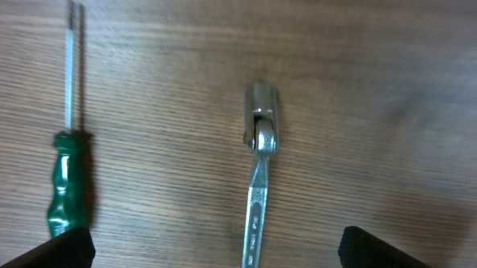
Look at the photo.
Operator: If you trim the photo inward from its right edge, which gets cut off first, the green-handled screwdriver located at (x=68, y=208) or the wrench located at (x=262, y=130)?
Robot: the wrench
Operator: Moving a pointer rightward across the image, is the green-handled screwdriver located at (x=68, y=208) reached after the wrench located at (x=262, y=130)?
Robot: no
